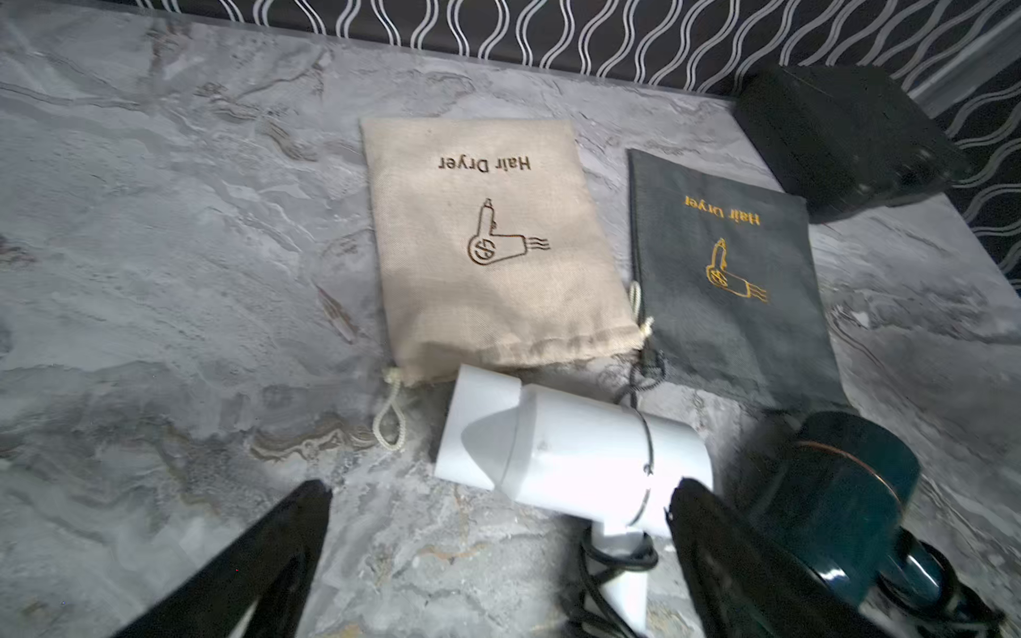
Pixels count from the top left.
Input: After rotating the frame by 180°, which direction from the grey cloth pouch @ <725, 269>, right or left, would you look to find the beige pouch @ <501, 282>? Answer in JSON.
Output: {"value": "right"}
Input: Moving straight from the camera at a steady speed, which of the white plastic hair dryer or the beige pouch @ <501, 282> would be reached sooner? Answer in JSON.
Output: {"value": "the white plastic hair dryer"}
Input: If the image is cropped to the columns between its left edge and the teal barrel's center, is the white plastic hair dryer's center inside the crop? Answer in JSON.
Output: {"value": "yes"}
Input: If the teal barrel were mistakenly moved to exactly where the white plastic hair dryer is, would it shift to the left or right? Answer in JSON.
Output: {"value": "left"}
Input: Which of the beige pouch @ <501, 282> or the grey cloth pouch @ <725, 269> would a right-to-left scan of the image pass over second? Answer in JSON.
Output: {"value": "the beige pouch"}
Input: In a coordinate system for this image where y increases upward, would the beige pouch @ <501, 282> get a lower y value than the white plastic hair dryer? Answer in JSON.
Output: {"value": "no"}
